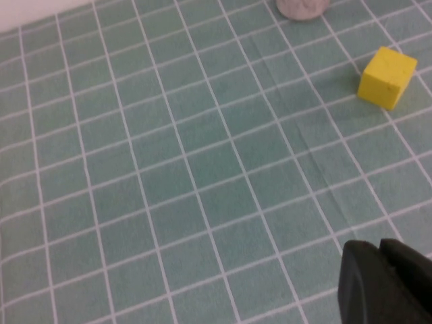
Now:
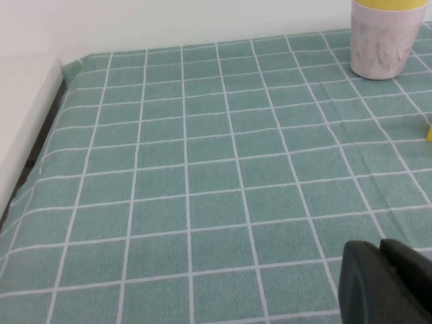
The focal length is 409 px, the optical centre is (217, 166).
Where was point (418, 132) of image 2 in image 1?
[348, 87]
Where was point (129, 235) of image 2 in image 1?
[105, 266]
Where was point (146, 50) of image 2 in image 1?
[55, 17]
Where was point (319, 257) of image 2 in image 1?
[274, 253]
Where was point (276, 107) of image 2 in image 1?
[210, 78]
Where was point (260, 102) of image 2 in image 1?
[193, 74]
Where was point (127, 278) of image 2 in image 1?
[115, 310]
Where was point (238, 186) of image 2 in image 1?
[192, 189]
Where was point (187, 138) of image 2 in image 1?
[131, 137]
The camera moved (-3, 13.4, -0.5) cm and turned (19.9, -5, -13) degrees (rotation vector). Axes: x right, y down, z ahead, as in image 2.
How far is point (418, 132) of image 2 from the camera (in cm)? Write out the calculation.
In image 1: (348, 87)
Lens distortion: small
Without the rotation = (348, 87) rotated by (-19.9, 5, 13) degrees = (388, 266)
Shift in y = 266 - 132 = 134 px
Pixels from centre = 266 - 166 = 100 px
Depth = (focal length * move down - pixels from centre * move ahead) / shift = (409 * 13.4 - 100 * (-0.5)) / 134 = (5480.6 - (-50)) / 134 = 5530.6 / 134 = 41.3 cm
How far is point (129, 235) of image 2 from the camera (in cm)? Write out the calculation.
In image 1: (105, 266)
Lens distortion: small
Without the rotation = (105, 266) rotated by (-19.9, 5, 13) degrees = (90, 402)
Shift in y = 402 - 235 = 167 px
Pixels from centre = 402 - 166 = 236 px
Depth = (focal length * move down - pixels from centre * move ahead) / shift = (409 * 13.4 - 236 * (-0.5)) / 167 = (5480.6 - (-118)) / 167 = 5598.6 / 167 = 33.5 cm
